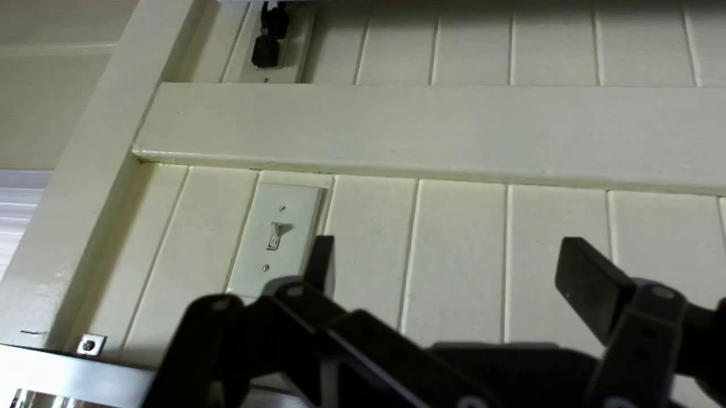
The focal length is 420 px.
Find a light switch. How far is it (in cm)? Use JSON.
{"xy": [276, 235], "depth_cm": 39.6}
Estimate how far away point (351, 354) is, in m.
0.09
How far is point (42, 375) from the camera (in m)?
0.30
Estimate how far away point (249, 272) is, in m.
0.39
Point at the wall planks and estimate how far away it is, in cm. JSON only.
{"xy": [459, 250], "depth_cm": 36.7}
